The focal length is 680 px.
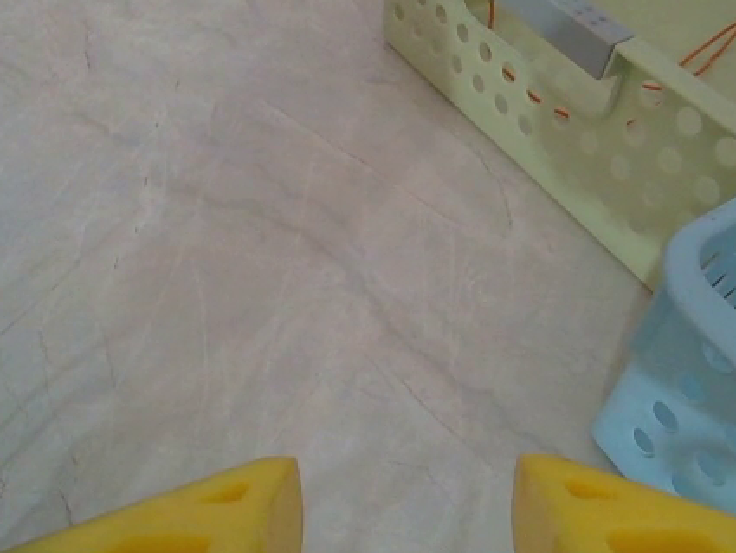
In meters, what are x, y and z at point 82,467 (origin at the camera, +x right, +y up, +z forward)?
(-0.077, -0.051, 0.190)

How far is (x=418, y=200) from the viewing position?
26.1 centimetres

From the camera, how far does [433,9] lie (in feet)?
0.897

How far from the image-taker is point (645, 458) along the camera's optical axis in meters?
0.180

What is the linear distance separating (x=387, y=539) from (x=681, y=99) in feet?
0.470

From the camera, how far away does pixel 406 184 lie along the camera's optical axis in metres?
0.266

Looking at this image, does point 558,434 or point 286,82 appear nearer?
point 558,434

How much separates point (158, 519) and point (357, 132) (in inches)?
8.89

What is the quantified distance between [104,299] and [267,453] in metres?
0.076

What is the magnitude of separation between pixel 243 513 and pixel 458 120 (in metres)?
0.243

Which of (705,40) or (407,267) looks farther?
(705,40)

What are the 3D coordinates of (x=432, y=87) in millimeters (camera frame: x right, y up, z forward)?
(29, 86, 306)

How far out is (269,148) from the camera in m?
0.272

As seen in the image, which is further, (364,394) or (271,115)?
(271,115)

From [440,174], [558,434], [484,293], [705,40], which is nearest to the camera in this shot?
[558,434]

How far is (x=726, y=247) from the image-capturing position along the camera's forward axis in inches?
6.00

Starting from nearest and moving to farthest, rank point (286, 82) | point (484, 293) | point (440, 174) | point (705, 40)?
point (484, 293) → point (440, 174) → point (286, 82) → point (705, 40)

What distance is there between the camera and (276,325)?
22.2cm

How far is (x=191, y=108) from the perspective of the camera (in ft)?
0.931

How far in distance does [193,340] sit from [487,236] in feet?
0.365

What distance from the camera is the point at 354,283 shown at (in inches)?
9.25

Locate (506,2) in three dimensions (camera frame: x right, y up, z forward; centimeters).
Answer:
(4.6, 9.1, 21.9)
